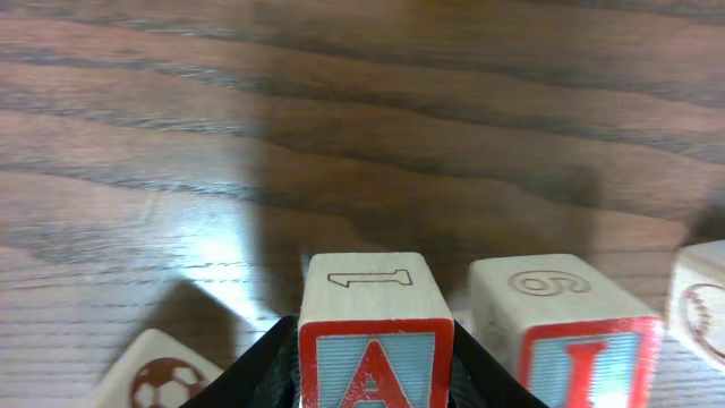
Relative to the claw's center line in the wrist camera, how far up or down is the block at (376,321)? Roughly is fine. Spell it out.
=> two centimetres up
